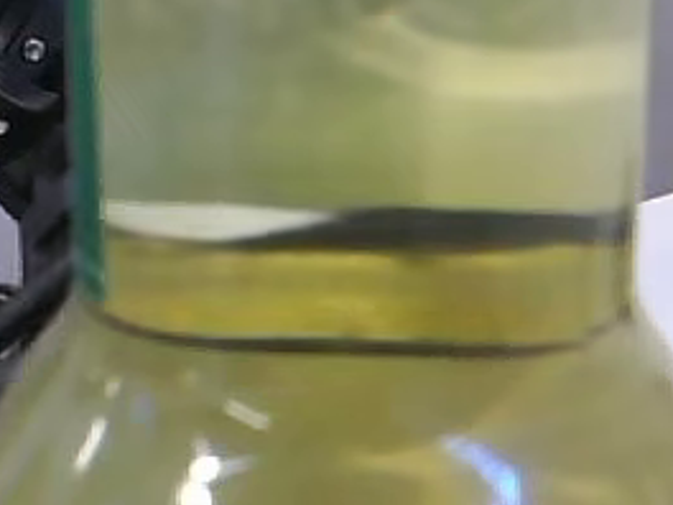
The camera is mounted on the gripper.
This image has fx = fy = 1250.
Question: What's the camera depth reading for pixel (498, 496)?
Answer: It's about 0.078 m away.

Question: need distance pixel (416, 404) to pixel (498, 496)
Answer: Straight line: 0.008 m.

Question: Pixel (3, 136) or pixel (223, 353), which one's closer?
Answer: Pixel (223, 353) is closest.

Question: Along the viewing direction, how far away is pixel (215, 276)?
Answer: The camera is 0.082 m from pixel (215, 276).

